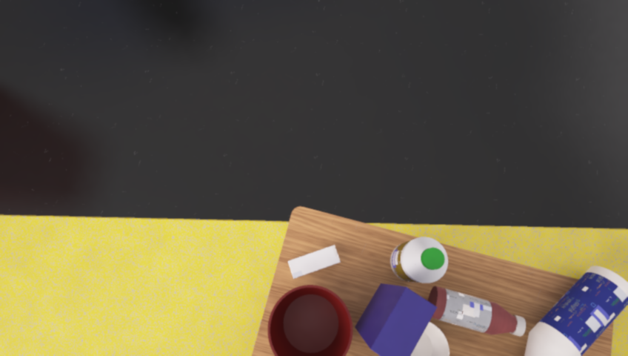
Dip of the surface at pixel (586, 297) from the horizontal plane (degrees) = 44°
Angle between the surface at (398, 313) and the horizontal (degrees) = 0°
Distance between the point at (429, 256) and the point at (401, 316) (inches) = 4.1 inches
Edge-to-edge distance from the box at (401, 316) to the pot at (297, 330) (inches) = 0.4 inches
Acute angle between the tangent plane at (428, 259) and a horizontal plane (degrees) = 1°
